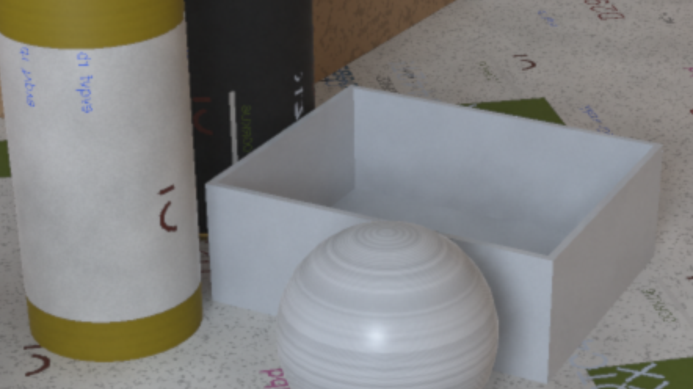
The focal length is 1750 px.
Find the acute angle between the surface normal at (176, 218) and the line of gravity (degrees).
90 deg.
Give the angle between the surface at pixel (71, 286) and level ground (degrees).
90 deg.
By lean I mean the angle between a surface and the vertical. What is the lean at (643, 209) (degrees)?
0 deg.
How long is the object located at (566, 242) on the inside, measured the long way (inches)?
5 in.
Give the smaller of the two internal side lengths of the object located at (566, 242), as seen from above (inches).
4 in.
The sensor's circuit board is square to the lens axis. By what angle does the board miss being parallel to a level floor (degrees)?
65 deg.
